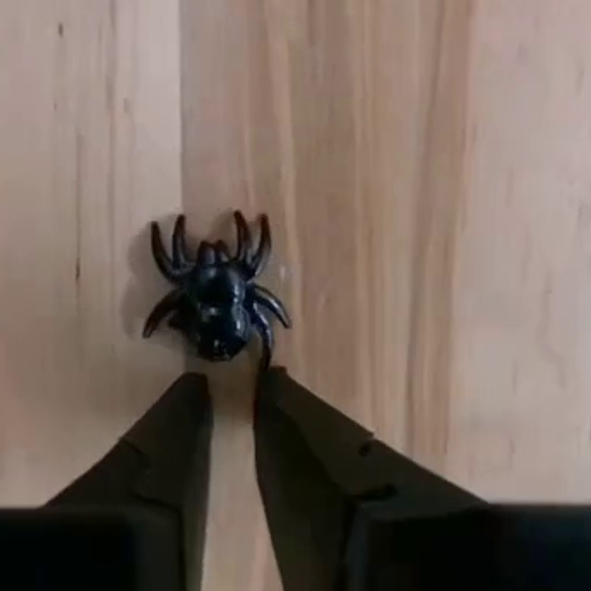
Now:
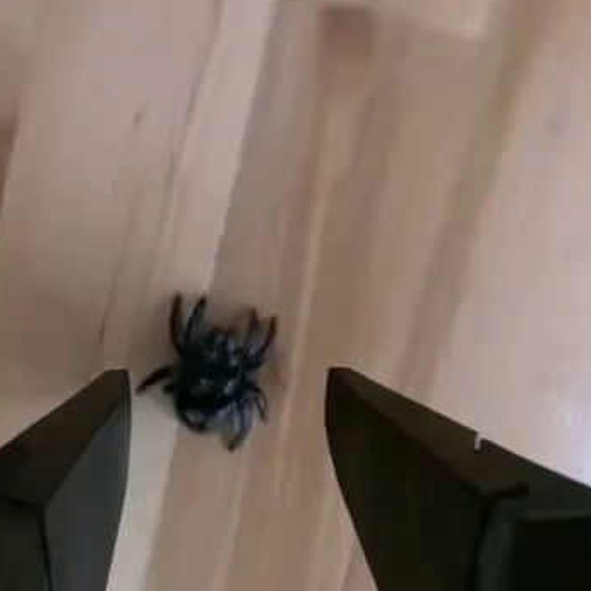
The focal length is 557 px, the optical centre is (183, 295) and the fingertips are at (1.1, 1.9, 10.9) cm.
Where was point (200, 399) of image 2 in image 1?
[213, 324]
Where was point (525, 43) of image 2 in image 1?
out of view
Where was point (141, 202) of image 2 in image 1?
[85, 124]
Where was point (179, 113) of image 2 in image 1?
[103, 16]
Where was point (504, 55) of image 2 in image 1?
out of view
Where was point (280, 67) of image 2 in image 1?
out of view
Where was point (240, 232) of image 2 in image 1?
[200, 135]
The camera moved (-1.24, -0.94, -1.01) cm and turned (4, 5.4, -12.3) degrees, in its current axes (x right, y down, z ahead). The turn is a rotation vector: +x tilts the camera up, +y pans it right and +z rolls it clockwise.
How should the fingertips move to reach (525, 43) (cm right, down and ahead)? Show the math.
Match in image 1: out of view, so can't triangulate
Estimated depth: about 11.5 cm
Right of the camera: about 7.2 cm
Down from the camera: about -5.3 cm
Offset = (right, down, depth) - fingertips = (7.2, -5.3, 11.5) - (1.1, 1.9, 10.9) = (6.1, -7.2, 0.6) cm
Would the fingertips close on that exact spot? no
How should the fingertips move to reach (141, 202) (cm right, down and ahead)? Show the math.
Match in image 1: (85, 124)
Lens distortion: small
With the camera's turn undone = (85, 124) rotated by (-4, -5.4, 12.3) degrees = (68, 140)
Shift in x = 68 - 141 = -73 px
Pixels from centre = 68 - 183 = -115 px
Depth = (focal length * move right - pixels from centre * move ahead) / shift = (557 * (-1.24) - (-115) * (-1.01)) / (-73) = (-690.68 - 116.15) / (-73) = -806.83 / (-73) = 11.1 cm
Right of the camera = (x - centre x) * depth / focal length = (141 - 183) * 11.1 / 557 = -0.8 cm
Down from the camera = (y - centre y) * depth / focal length = (202 - 295) * 11.1 / 557 = -1.9 cm
Offset = (right, down, depth) - fingertips = (-0.8, -1.9, 11.1) - (1.1, 1.9, 10.9) = (-1.9, -3.8, 0.2) cm
Would the fingertips close on that exact spot? no
